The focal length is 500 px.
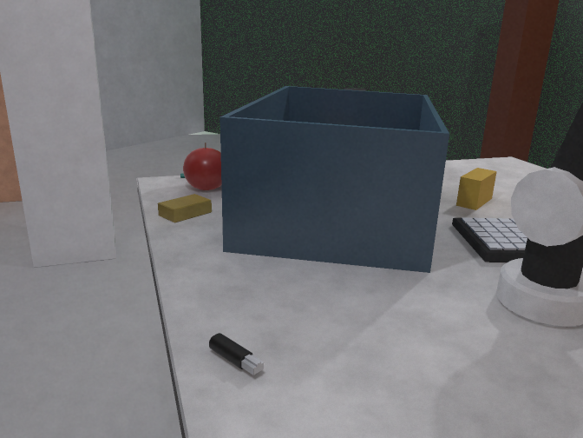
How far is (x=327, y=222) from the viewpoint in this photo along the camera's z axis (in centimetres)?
60.0

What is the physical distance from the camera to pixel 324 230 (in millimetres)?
604

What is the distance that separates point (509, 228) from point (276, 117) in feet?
1.346

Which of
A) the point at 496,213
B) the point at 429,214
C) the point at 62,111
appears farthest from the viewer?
the point at 62,111

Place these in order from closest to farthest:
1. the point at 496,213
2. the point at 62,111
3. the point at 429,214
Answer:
the point at 429,214 < the point at 496,213 < the point at 62,111

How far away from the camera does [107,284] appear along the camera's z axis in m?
2.161

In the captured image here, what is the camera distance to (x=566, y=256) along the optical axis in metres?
0.479

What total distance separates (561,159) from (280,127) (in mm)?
295

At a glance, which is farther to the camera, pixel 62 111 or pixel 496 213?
pixel 62 111

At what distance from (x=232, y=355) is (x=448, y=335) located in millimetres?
207

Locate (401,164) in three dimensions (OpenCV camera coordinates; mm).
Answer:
(125, -62, 559)

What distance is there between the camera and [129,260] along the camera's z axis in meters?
2.385

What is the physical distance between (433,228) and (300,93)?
17.62 inches

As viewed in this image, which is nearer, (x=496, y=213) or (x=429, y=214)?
(x=429, y=214)

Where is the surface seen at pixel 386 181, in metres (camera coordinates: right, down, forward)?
(0.110, -0.044, 0.568)

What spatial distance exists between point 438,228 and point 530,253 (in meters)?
0.232

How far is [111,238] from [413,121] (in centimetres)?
181.3

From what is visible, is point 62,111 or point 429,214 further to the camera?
point 62,111

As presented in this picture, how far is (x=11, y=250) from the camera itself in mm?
2455

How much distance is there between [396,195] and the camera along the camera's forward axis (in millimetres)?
572

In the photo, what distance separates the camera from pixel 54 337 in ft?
5.892

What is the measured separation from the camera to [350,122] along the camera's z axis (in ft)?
3.028

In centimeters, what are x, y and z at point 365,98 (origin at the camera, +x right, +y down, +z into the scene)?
(13.6, -21.9, 90.2)
